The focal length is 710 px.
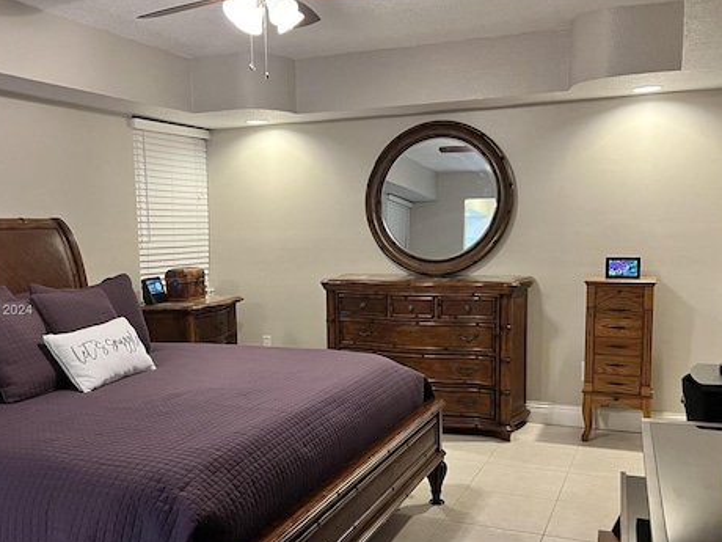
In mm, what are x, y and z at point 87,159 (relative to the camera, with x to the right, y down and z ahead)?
(-1777, -721, 4578)

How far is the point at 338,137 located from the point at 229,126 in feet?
2.96

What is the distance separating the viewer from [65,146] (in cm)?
440

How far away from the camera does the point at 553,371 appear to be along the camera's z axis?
5023mm

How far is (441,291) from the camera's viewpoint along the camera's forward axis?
4.72m

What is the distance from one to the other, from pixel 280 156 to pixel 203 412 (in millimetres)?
3482

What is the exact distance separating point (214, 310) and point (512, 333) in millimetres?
2061

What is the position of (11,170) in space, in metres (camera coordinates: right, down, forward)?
(-1.99, -0.57, 4.01)

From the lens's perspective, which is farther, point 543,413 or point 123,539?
point 543,413

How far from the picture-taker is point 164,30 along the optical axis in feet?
14.3

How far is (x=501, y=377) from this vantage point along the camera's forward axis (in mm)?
4631

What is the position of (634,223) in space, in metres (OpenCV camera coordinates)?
(1.81, -0.31, 4.79)

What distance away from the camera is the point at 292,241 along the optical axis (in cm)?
569

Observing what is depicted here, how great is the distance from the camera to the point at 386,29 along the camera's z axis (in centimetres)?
446

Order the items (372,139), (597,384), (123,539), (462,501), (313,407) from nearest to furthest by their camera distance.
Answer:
(123,539) → (313,407) → (462,501) → (597,384) → (372,139)

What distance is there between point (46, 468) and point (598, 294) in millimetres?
3504

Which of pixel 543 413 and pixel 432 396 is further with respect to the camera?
pixel 543 413

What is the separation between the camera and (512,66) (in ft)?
15.3

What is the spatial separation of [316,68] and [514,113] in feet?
4.73

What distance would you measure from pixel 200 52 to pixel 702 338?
384 centimetres

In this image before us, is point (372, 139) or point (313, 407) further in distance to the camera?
point (372, 139)

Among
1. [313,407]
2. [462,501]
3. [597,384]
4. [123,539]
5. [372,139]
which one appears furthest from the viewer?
[372,139]

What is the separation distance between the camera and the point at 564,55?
4541 millimetres
